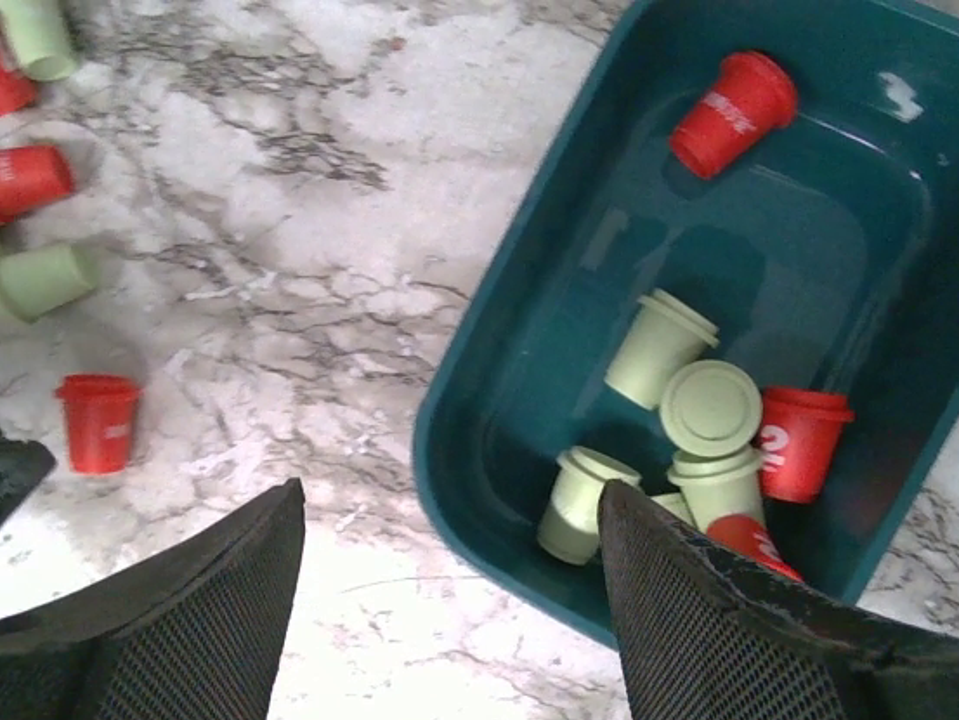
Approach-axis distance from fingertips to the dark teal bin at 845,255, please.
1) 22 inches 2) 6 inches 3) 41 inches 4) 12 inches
2) 6 inches
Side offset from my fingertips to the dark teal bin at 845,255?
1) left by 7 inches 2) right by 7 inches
2) right by 7 inches
